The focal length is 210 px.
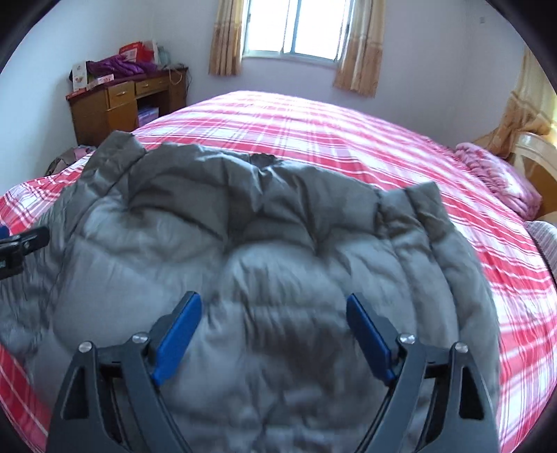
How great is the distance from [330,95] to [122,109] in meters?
1.793

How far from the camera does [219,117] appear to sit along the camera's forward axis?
1.859 feet

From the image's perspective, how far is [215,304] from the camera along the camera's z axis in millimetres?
131

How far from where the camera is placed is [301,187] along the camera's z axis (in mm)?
188

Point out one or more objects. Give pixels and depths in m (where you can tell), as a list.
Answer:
- pink folded blanket (497, 181)
- window (296, 27)
- large grey puffer jacket (278, 251)
- red-and-white plaid bed (331, 139): 0.506 m
- wooden desk (122, 101): 0.982 m

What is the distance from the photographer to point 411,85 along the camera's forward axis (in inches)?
51.44

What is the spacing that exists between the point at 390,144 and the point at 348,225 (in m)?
0.635

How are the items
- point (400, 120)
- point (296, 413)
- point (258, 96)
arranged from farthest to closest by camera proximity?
1. point (400, 120)
2. point (258, 96)
3. point (296, 413)

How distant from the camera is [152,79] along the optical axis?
1.175 meters

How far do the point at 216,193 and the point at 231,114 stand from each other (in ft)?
1.853

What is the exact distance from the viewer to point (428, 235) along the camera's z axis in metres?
0.180

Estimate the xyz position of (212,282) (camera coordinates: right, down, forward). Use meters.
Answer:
(-0.041, 0.031, 0.146)

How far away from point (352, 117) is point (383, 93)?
122.2cm

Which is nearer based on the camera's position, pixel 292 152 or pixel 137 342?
pixel 137 342

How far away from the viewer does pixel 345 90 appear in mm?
1565

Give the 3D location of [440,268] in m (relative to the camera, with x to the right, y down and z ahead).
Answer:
(0.162, 0.028, 0.155)

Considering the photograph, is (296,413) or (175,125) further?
(175,125)

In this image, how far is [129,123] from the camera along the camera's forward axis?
1.165 meters
